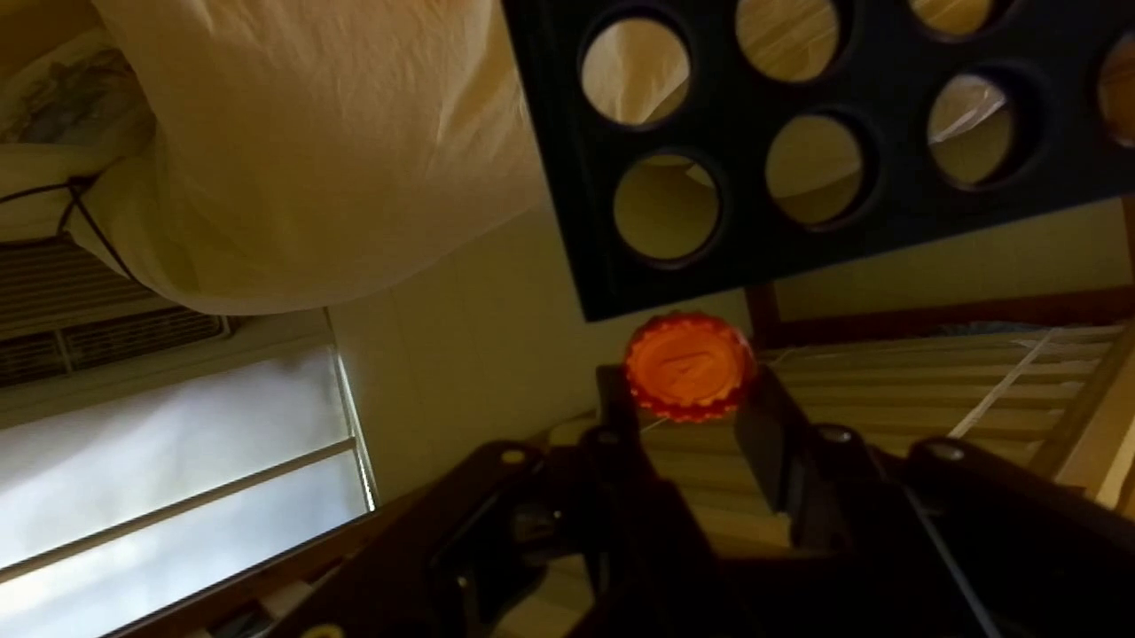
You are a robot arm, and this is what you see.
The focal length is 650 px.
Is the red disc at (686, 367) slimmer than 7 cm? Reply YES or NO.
YES

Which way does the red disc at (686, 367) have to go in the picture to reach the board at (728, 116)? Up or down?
up

